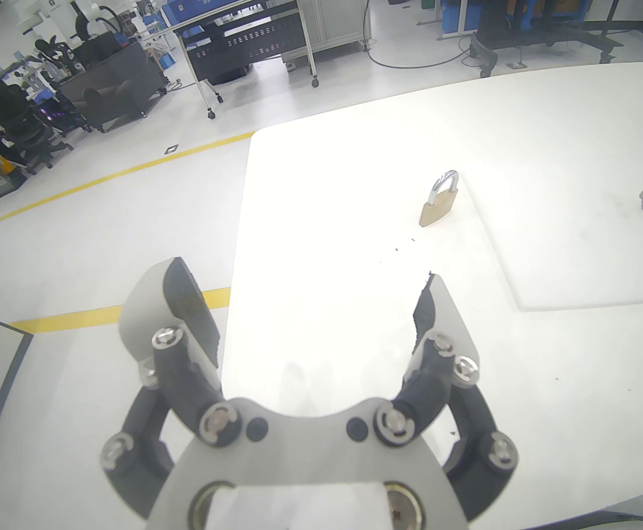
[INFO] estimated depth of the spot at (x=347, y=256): 28.7 cm
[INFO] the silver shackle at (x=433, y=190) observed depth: 24.8 cm
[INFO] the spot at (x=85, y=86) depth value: 301.0 cm
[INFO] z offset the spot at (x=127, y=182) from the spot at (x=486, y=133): 186.1 cm
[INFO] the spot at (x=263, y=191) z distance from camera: 38.4 cm
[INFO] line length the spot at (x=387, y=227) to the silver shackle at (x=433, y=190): 6.7 cm
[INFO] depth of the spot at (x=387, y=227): 29.6 cm
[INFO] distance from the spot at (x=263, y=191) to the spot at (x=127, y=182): 257.2 cm
